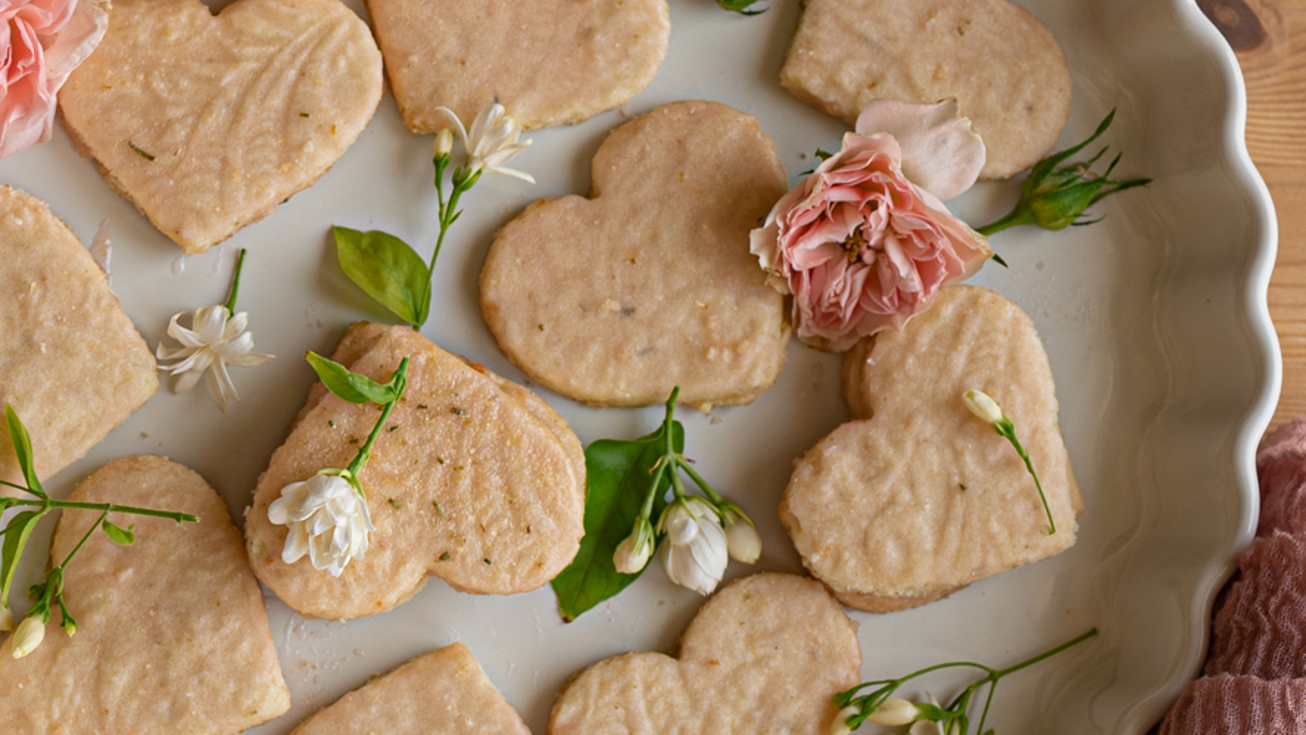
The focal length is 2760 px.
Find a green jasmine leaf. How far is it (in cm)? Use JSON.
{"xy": [610, 513], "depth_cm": 54.1}
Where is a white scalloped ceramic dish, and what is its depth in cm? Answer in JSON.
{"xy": [1093, 308], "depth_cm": 55.4}
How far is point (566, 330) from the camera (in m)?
0.539
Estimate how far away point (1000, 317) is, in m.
0.541
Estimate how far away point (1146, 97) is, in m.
0.555
